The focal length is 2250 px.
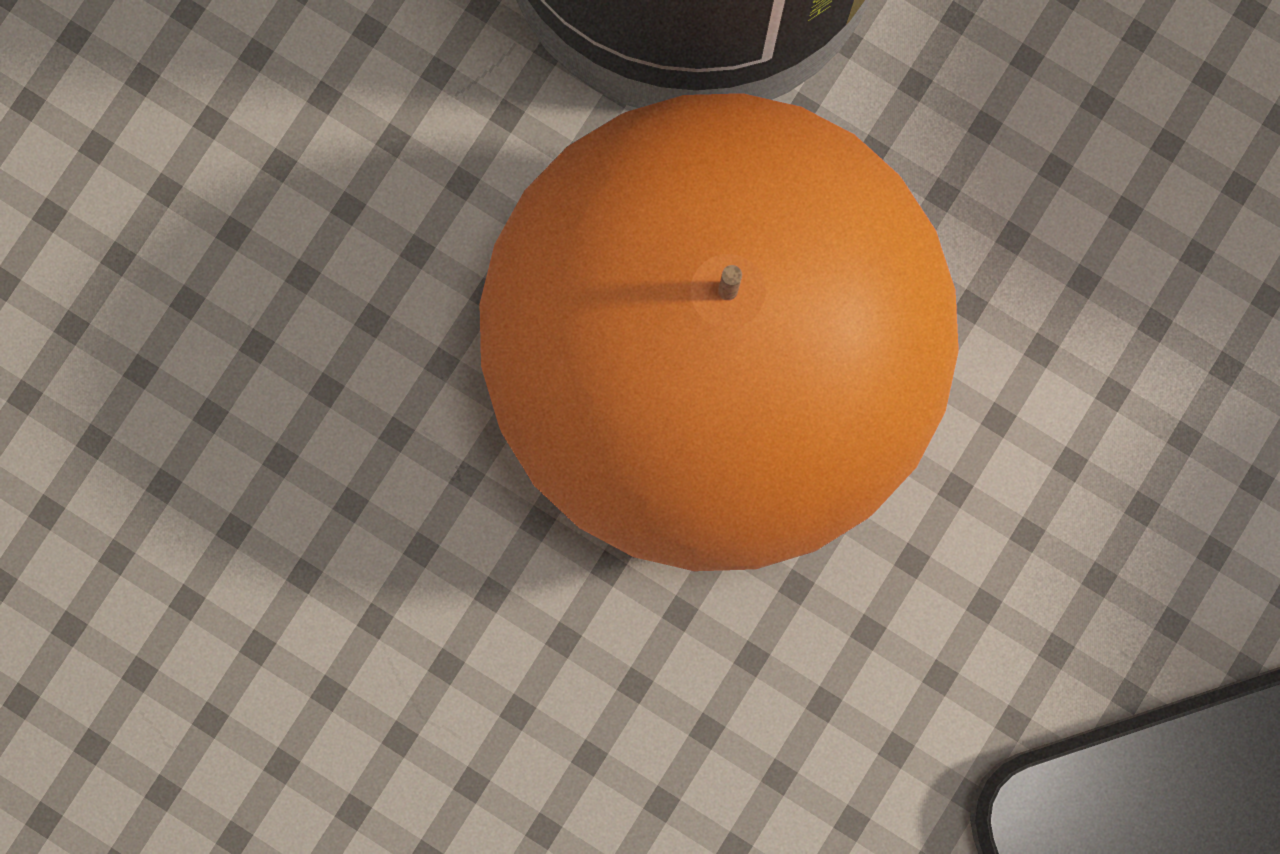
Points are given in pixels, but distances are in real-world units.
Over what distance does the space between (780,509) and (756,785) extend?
0.061m

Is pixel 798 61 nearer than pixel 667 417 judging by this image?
No

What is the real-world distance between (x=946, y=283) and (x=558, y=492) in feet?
0.195

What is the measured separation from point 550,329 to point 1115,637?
0.351ft

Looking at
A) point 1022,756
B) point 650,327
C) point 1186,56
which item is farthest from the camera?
point 1186,56

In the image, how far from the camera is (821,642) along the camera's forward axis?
0.340 m

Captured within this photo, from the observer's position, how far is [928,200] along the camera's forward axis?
34.9cm

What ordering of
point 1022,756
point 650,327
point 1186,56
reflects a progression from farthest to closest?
point 1186,56 → point 1022,756 → point 650,327

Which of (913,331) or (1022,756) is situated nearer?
(913,331)

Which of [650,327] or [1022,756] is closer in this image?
[650,327]

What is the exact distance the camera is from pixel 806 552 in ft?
1.019

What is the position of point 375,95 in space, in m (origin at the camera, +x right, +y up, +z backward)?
(-0.041, 0.052, -0.351)

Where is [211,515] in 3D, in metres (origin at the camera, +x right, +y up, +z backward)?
(-0.065, -0.013, -0.342)

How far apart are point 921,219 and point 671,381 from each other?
4.4 cm

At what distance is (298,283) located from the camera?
0.347 metres

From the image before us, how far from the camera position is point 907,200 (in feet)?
0.992

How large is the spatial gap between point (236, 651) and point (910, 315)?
0.384 feet

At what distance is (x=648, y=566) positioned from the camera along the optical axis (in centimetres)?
34.1

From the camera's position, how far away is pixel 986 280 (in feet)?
1.141

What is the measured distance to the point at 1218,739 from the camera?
330 mm

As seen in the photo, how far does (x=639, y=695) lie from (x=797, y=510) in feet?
0.187

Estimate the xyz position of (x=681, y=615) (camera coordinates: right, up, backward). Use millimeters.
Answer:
(6, -29, -340)

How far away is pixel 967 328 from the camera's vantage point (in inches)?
13.65
